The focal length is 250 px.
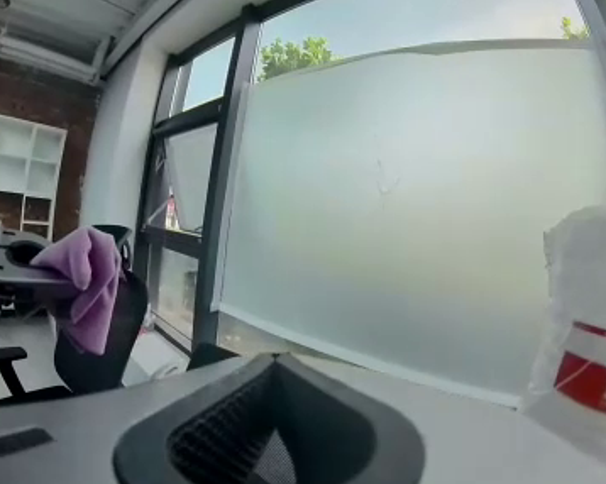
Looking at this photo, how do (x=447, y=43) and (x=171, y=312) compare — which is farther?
(x=171, y=312)

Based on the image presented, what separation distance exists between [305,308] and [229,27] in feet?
6.06

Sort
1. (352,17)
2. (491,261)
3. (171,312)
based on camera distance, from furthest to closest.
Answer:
(171,312) → (352,17) → (491,261)

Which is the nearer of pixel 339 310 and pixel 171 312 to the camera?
pixel 339 310

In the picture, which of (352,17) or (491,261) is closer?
(491,261)

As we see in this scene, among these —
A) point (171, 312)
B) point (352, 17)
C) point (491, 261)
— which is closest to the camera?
point (491, 261)

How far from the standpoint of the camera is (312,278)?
42.07 inches

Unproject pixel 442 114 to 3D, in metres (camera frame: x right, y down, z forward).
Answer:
(0.501, -0.442, 0.796)

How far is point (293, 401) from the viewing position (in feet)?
0.31

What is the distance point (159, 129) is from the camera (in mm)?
1668

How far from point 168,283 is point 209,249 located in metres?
0.77

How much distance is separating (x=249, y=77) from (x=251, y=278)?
3.729 feet

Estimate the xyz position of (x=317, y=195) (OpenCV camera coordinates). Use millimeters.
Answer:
(62, -195, 1061)

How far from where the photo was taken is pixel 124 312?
65.3 cm

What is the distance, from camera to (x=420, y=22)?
2.686 ft

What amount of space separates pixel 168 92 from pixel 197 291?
1.65 m

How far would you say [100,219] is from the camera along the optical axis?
164.0 cm

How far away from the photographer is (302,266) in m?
1.09

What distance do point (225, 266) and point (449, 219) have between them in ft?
3.54

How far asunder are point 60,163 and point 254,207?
2155 millimetres

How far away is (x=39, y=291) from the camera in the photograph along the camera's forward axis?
182 mm

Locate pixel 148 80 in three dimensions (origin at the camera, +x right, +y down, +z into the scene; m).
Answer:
(-1.209, -1.291, 1.590)

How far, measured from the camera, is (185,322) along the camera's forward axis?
162.3 cm
